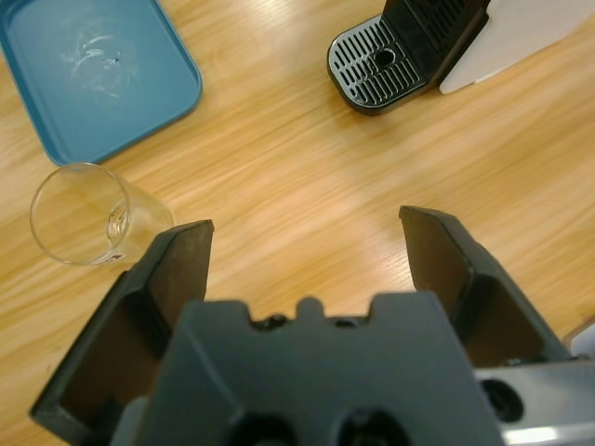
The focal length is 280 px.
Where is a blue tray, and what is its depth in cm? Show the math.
Location: (104, 70)
Edge pixels: (20, 94), (170, 24)
Size in the image = √((170 − 20)² + (94 − 24)²) = 166 px
Real size ≈ 17.2 cm
Depth = focal length × real size / size in the image = 280 × 17.2 / 166 = 29.0 cm
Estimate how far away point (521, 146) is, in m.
0.283
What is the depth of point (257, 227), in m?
0.272
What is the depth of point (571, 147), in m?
0.284
